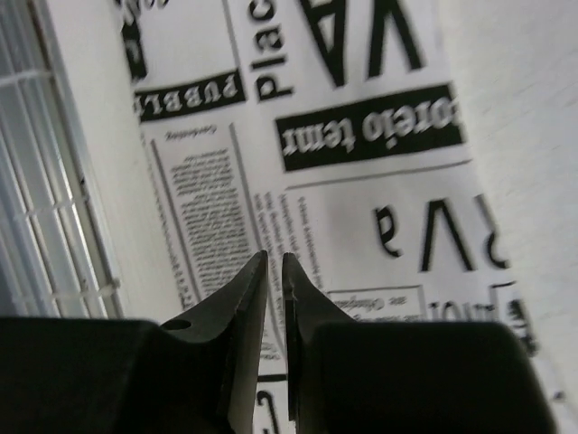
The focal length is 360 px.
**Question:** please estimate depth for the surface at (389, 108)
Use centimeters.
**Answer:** 18.3 cm

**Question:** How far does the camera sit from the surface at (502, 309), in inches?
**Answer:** 7.7 in

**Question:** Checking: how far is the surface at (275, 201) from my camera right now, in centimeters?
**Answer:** 21.5 cm

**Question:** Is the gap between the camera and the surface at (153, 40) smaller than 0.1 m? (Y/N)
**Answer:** N

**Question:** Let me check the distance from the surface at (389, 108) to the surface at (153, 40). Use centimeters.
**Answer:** 14.5 cm

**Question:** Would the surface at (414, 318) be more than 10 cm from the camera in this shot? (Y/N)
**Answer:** Y

